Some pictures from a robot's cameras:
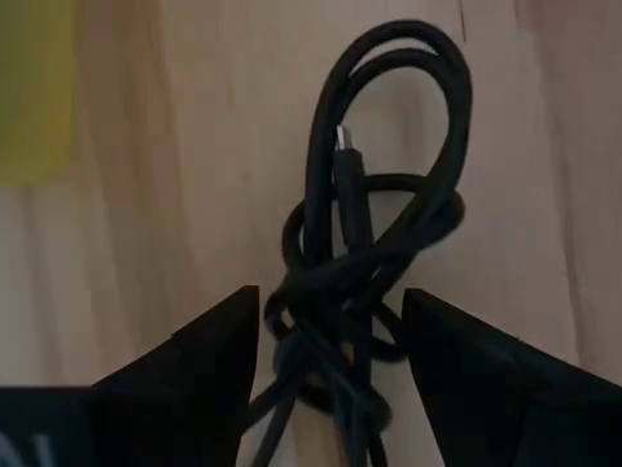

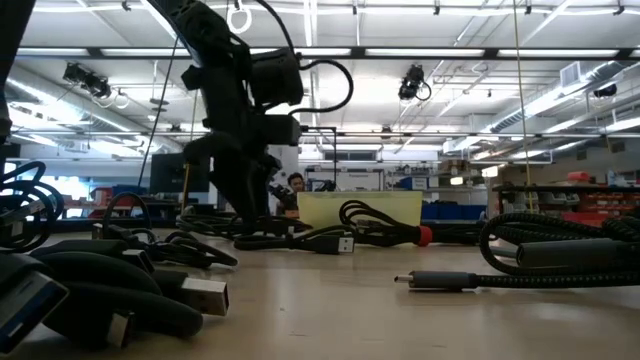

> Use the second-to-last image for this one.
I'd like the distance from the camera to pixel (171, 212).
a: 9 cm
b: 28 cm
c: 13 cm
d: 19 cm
c
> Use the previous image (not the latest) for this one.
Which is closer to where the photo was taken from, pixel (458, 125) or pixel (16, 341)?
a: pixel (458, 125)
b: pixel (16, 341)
a
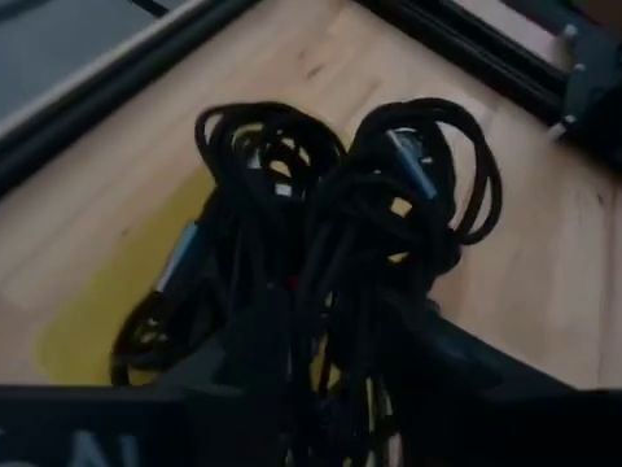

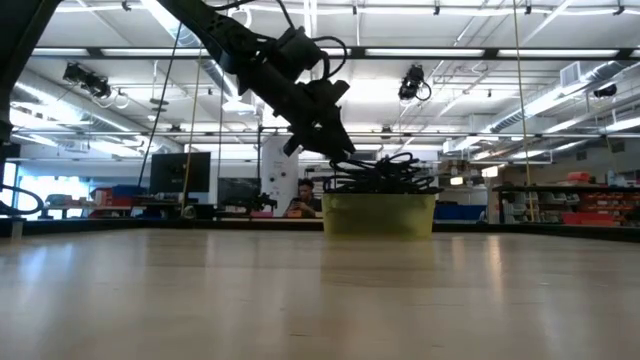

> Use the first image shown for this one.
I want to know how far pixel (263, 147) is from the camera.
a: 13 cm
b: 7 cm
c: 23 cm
a
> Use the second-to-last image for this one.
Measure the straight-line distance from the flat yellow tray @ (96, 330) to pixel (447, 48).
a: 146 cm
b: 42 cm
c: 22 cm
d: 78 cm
b
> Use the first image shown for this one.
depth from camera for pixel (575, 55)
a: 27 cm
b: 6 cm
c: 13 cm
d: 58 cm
c
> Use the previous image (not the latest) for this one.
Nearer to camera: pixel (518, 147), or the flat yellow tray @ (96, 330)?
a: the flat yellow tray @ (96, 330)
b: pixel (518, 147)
a
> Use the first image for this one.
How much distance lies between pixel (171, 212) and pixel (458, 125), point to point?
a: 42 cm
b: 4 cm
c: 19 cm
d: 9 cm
d
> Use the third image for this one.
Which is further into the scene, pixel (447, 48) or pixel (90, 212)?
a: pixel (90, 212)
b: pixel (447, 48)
b
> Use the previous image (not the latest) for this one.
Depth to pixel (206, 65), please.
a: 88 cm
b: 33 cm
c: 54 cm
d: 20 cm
b
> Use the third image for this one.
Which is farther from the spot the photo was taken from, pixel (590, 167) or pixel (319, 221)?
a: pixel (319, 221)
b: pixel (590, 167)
b
